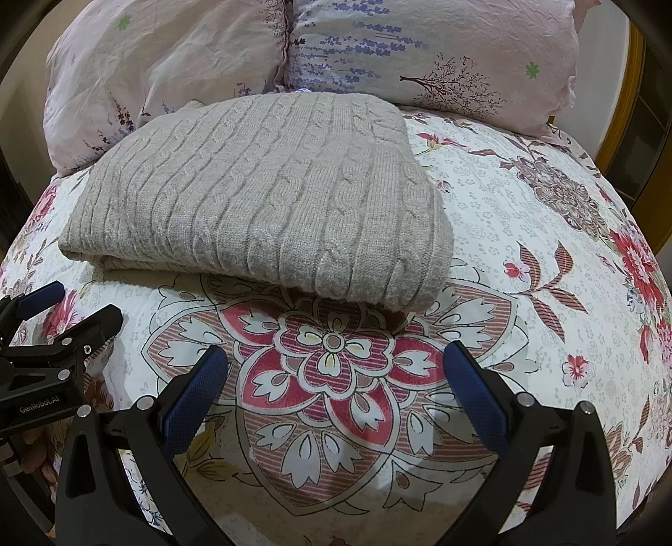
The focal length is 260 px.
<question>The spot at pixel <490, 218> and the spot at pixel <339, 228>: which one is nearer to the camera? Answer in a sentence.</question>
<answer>The spot at pixel <339, 228> is nearer the lens.</answer>
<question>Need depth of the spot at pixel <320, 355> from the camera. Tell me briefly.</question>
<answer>Approximately 3.9 in.</answer>
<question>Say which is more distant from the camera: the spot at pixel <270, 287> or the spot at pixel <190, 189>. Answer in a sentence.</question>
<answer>That would be the spot at pixel <270, 287>.</answer>
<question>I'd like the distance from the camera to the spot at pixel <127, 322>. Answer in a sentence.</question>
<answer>The spot at pixel <127, 322> sits about 4.2 in away.</answer>
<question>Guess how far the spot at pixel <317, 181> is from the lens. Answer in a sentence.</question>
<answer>The spot at pixel <317, 181> sits about 3.9 in away.</answer>
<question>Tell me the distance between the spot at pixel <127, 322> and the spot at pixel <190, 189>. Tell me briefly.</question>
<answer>Approximately 3.3 in.</answer>
